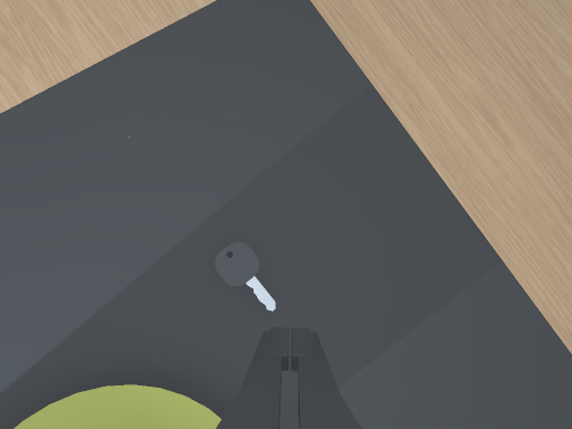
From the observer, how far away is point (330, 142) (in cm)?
25.0

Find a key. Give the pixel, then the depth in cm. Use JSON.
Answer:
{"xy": [242, 270], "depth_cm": 22.6}

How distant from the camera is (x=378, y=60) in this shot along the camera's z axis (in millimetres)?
1330

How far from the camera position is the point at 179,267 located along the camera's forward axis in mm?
226

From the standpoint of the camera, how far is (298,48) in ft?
0.85

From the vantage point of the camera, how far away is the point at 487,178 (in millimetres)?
1298

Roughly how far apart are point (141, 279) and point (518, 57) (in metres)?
1.62

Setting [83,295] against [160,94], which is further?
[160,94]

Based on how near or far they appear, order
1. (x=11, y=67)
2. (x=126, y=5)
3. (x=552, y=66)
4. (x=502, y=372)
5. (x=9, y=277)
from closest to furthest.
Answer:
(x=9, y=277), (x=502, y=372), (x=11, y=67), (x=126, y=5), (x=552, y=66)

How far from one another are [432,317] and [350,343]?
5.5 centimetres

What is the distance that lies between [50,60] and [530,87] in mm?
1642

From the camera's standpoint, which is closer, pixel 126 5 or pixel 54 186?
pixel 54 186

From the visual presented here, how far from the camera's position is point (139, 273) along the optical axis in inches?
8.78

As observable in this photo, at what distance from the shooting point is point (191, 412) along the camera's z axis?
199 millimetres

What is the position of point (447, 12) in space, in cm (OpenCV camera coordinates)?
(59.3, -74.0, 139.4)

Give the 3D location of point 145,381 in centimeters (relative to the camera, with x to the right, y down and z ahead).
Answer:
(-7.9, 9.4, 21.4)

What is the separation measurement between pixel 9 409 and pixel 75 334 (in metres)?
0.05

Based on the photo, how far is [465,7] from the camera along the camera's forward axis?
4.613 feet
